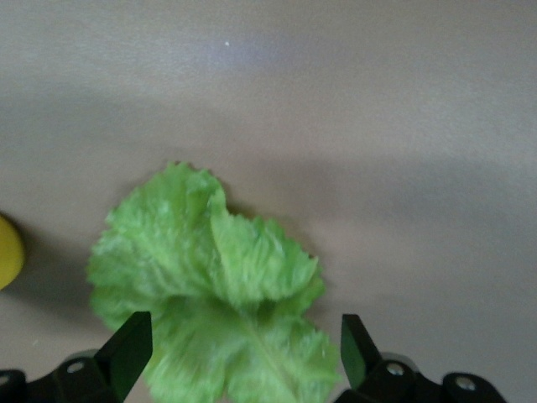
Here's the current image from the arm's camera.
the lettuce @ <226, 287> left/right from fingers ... left: 1.1 cm
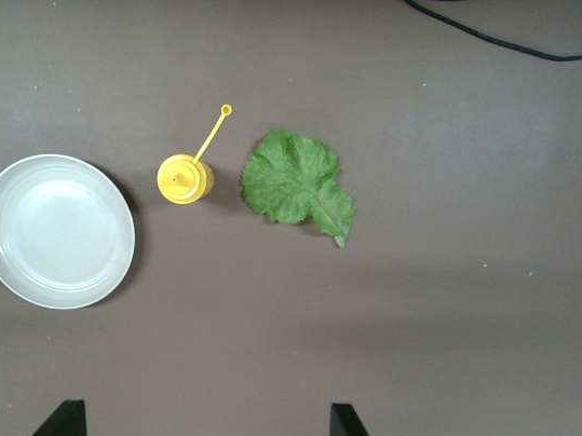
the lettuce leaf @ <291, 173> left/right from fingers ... right: 7.9 cm
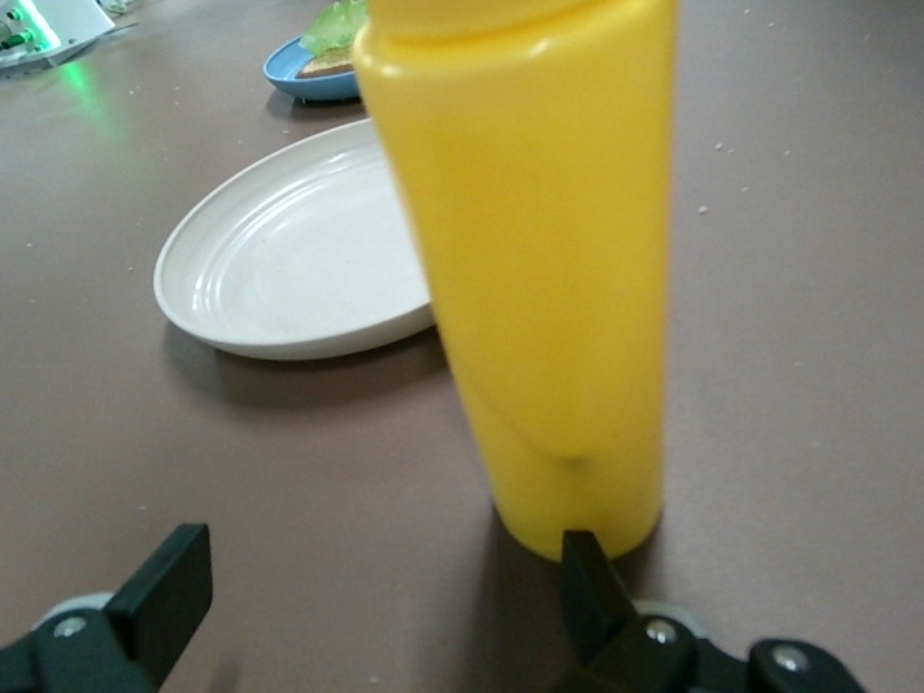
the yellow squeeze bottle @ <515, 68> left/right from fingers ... right: 2.1 cm
